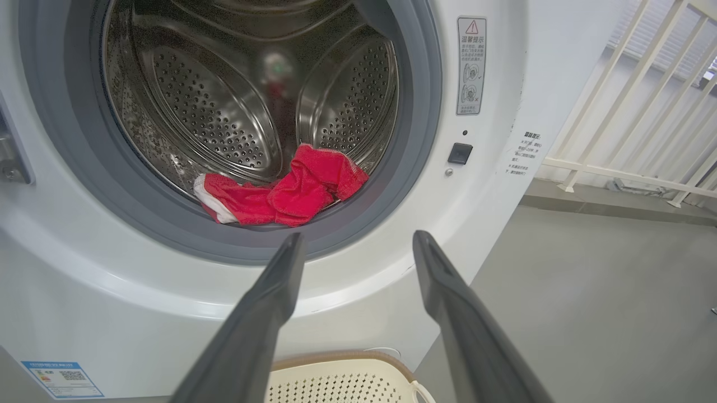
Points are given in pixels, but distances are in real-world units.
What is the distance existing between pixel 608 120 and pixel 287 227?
148.5 cm

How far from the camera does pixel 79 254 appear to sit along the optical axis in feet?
0.827

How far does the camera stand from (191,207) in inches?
12.20

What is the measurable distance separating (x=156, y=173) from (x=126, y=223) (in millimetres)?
71

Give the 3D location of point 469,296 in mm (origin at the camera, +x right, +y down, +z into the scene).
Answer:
(30, 26, 72)

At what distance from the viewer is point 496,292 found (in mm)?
760

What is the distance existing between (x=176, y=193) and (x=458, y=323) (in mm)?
334

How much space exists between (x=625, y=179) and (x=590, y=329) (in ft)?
3.698

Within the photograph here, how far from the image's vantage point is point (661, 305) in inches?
32.37

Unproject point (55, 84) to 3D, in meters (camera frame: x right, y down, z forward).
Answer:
(-0.214, -0.080, 0.181)

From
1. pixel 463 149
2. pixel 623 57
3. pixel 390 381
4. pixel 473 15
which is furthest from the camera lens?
pixel 623 57

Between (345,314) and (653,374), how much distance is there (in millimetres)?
822

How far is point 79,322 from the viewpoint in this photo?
28.4 centimetres

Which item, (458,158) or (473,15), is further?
(458,158)

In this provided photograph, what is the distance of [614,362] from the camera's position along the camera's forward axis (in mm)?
626

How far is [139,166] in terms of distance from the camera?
0.897 ft

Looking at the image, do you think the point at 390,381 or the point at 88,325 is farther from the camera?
the point at 390,381

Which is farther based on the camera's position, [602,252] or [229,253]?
[602,252]

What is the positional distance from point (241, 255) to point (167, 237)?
0.241 feet

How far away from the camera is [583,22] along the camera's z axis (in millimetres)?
213

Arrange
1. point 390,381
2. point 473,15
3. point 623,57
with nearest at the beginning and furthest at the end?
point 473,15, point 390,381, point 623,57

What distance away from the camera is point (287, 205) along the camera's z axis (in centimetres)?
34.8

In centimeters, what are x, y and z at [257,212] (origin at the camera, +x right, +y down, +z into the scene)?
(-12.5, 2.1, 34.2)
